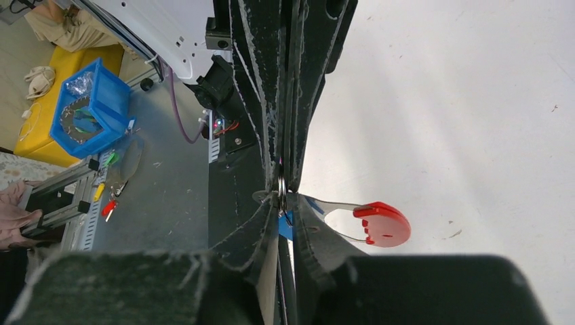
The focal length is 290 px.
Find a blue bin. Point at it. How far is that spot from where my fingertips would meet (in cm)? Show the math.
Where the fingertips would meet: at (285, 200), depth: about 14.9 cm
Blue bin: at (110, 89), depth: about 81.6 cm
Forward = object depth - fingertip depth = 81.6 - 14.9 = 66.7 cm
Right of the fingertips: about -49.7 cm
Down from the fingertips: about -23.0 cm
Straight-line distance = sqrt(forward^2 + right^2 + down^2) = sqrt(66.7^2 + (-49.7)^2 + (-23.0)^2) = 86.3 cm
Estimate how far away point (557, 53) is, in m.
0.413
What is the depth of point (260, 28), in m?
0.116
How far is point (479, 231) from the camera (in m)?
0.363
